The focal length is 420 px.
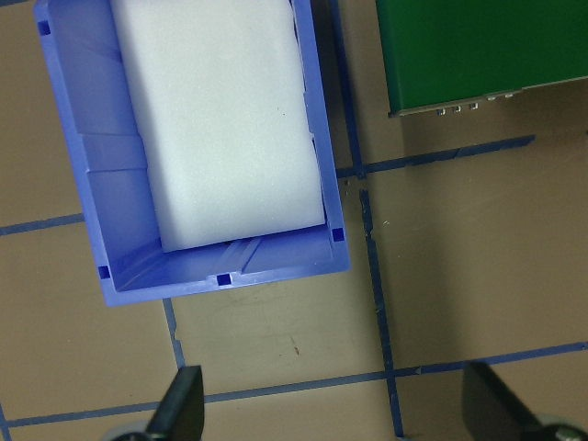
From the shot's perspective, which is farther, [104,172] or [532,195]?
[532,195]

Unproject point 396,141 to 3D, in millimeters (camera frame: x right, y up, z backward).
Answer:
(104, 83, -447)

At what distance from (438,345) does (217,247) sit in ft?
0.891

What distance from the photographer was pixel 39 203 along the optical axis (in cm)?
48.0

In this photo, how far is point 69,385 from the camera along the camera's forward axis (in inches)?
20.35

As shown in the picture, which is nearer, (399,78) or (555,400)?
(399,78)

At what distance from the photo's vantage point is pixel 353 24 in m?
0.430

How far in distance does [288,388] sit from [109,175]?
31.1cm

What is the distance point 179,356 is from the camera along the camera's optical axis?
502mm

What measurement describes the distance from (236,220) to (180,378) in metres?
0.317

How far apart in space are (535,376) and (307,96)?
0.409m

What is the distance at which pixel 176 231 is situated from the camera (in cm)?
44.5

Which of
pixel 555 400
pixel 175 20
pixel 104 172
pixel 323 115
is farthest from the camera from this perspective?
pixel 555 400

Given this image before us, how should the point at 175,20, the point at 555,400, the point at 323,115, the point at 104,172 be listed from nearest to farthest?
the point at 323,115 → the point at 104,172 → the point at 175,20 → the point at 555,400

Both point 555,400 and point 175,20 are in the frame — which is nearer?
point 175,20

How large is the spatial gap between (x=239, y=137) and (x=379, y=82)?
0.509 feet

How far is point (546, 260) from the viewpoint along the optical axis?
1.504 ft

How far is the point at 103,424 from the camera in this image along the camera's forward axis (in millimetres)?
523

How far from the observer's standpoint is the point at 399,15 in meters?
0.367

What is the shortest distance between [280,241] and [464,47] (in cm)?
24.2

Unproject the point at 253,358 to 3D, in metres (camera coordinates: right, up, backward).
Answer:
(-0.052, -0.161, -0.497)

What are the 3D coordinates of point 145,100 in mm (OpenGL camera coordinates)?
(-153, 121, -428)

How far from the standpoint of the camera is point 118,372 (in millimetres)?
510
